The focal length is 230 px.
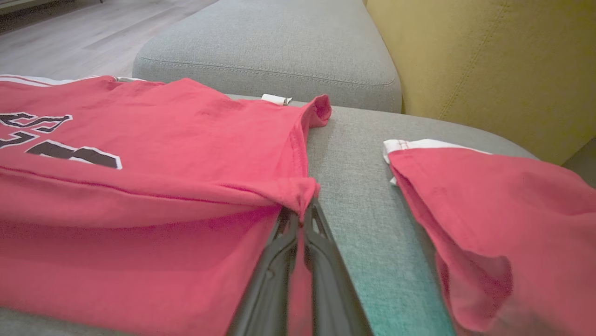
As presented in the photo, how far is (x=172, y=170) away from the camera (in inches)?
5.98

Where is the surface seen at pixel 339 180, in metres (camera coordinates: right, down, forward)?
(0.030, -0.005, 0.172)

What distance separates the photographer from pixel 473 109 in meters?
0.355

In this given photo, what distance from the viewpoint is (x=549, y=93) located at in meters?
0.313

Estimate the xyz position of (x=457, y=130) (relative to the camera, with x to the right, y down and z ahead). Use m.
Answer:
(0.197, -0.069, 0.281)

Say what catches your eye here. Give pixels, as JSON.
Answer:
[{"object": "jersey", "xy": [139, 186]}]

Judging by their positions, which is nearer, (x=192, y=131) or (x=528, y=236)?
(x=528, y=236)

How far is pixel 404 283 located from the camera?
0.122 meters

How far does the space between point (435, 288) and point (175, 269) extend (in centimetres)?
13.5

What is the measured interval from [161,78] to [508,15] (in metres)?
0.538

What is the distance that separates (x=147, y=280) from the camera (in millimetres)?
106

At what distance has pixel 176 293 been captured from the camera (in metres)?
0.102

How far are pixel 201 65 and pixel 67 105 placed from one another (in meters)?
0.257

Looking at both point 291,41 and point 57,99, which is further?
point 291,41

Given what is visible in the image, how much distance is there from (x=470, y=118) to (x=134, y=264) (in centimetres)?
46.4

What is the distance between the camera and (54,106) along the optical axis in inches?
7.89

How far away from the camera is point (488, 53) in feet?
1.004

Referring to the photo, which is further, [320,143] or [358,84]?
[358,84]
